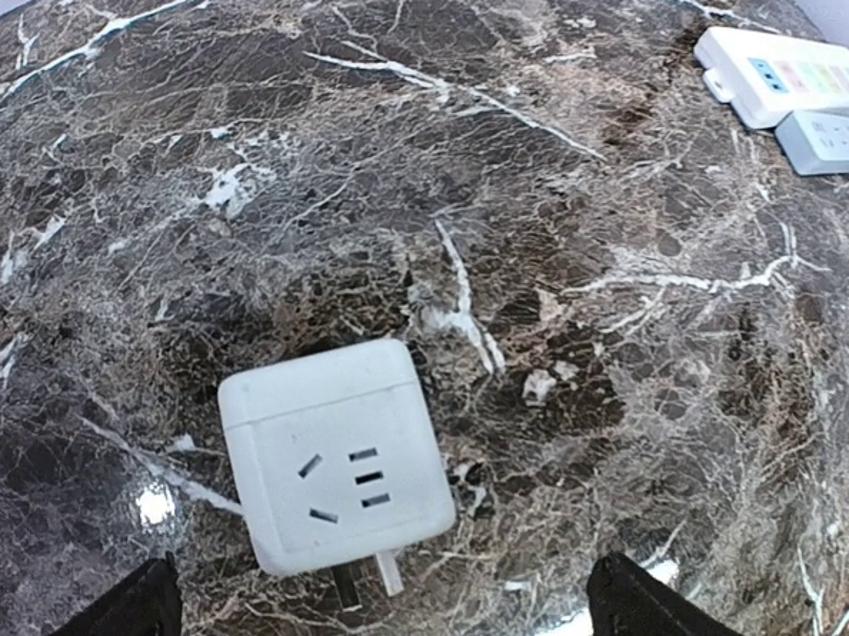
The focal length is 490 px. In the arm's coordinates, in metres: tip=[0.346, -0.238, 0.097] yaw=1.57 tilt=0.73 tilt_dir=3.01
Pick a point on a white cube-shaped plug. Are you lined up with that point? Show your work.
White cube-shaped plug: at (336, 459)
Going straight down, the gripper lands at: (378, 568)
Offset right in the picture ≈ -0.011 m
Offset up in the picture ≈ 0.030 m
Picture right, in the arm's axes = (cos(yaw), sin(yaw)) = (cos(1.57), sin(1.57)) = (0.001, 1.000)
Picture up, in the arm's axes = (-sin(yaw), cos(yaw)) = (-1.000, 0.001)
Move = offset right × picture right + offset up × picture up = -0.011 × (0.001, 1.000) + 0.030 × (-1.000, 0.001) = (-0.030, -0.011) m
New position = tip + move = (0.346, -0.238) + (-0.030, -0.011) = (0.316, -0.249) m
Distance to move = √((-0.030)² + (-0.011)²) = 0.032 m
Lined up (within 0.02 m)? 0.032 ≥ 0.02, so no
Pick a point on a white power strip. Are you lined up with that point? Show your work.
White power strip: at (771, 76)
Going straight down, the gripper lands at: (378, 568)
Offset right in the picture ≈ 0.293 m
Offset up in the picture ≈ 0.271 m
Picture right, in the arm's axes = (cos(yaw), sin(yaw)) = (cos(1.57), sin(1.57)) = (0.001, 1.000)
Picture up, in the arm's axes = (-sin(yaw), cos(yaw)) = (-1.000, 0.001)
Move = offset right × picture right + offset up × picture up = 0.293 × (0.001, 1.000) + 0.271 × (-1.000, 0.001) = (-0.271, 0.293) m
New position = tip + move = (0.346, -0.238) + (-0.271, 0.293) = (0.075, 0.055) m
Distance to move = √((-0.271)² + 0.293²) = 0.399 m
Lined up (within 0.02 m)? 0.399 ≥ 0.02, so no
